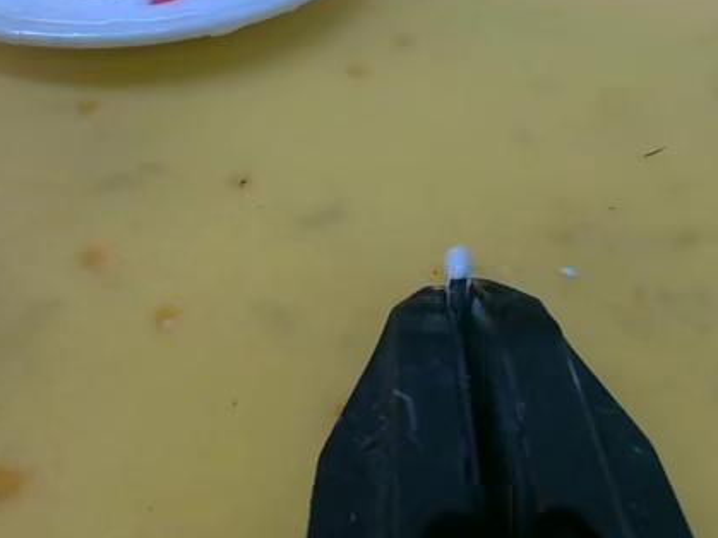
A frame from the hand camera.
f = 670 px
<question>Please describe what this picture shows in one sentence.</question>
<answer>The picture shows a dark, tapered gripper with a small white object at its tip above a stained yellow surface, with the edge of a white dish visible at the upper left.</answer>
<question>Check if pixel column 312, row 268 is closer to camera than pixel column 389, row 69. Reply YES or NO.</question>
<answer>YES</answer>
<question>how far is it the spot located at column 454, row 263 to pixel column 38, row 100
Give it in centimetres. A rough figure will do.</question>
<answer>About 10 cm</answer>
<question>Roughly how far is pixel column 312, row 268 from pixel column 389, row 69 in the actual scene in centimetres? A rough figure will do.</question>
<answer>About 7 cm</answer>
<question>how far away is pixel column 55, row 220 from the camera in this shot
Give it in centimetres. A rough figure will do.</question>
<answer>About 13 cm</answer>
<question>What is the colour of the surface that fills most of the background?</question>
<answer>Dull yellow</answer>
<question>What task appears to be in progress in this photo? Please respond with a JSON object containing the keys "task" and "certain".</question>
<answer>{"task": "holding or picking up a tiny white object with the gripper tip", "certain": false}</answer>
